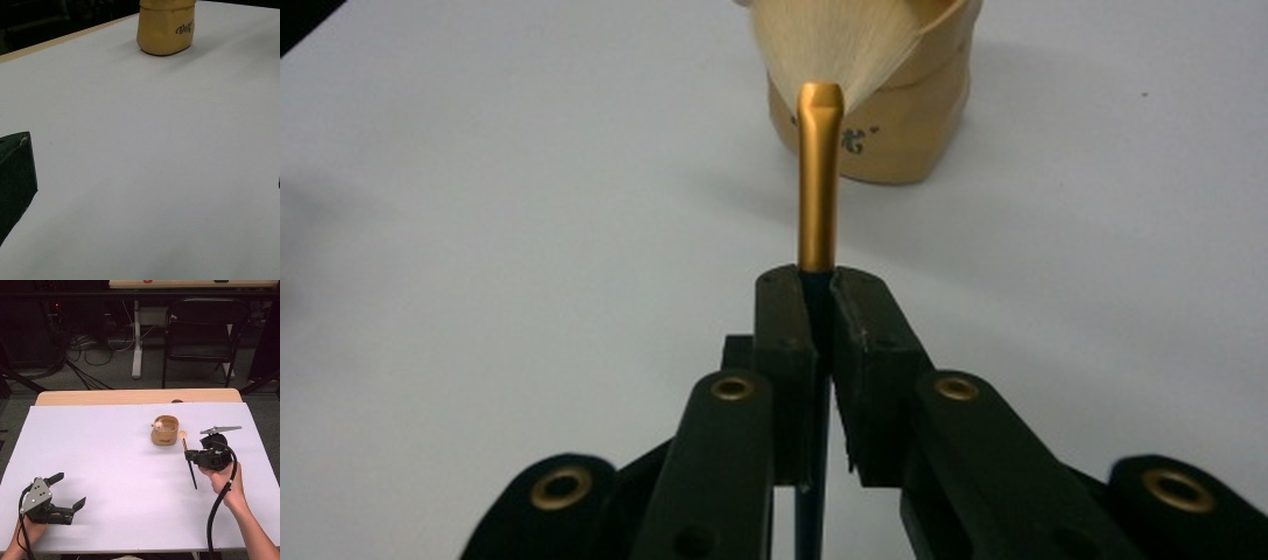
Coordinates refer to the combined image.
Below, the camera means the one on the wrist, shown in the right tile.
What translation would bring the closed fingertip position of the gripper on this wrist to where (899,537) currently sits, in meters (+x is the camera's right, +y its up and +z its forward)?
(0.031, -0.075, 0.046)

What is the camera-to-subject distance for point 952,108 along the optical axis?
19.1cm

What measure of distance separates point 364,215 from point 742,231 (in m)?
0.241

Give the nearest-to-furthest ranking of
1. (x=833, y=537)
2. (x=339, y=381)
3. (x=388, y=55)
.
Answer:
(x=833, y=537) < (x=339, y=381) < (x=388, y=55)

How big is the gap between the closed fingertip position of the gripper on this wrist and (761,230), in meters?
0.118

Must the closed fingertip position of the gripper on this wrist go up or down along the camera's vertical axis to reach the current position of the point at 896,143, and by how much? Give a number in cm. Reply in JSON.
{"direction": "up", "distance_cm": 5.8}

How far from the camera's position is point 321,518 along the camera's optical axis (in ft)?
0.699

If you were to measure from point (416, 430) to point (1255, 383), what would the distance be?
0.315m

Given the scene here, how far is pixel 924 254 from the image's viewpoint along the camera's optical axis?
0.201m

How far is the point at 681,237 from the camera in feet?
0.771

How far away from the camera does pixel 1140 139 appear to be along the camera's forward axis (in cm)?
20.0

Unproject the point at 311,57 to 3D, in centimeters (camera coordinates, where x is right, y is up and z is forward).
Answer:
(-37.0, 17.8, 40.5)

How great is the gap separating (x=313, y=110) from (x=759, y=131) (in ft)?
1.152

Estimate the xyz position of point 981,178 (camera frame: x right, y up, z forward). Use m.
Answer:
(0.087, 0.042, 0.209)

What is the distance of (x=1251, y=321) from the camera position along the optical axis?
162mm

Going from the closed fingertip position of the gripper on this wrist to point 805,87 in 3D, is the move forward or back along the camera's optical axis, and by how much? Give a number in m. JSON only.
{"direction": "back", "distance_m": 0.029}

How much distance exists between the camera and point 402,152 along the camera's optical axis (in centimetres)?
31.9

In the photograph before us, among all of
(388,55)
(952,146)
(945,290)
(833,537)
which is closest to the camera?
(833,537)

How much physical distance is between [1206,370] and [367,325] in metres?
0.360

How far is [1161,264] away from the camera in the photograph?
0.177m

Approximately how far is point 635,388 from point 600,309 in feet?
0.144

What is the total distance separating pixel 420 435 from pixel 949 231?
242 millimetres

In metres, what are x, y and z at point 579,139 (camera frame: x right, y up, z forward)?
(-0.109, 0.079, 0.285)

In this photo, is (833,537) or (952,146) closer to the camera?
(833,537)

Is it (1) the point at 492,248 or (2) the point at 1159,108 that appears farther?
(1) the point at 492,248

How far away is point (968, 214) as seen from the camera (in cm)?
20.4
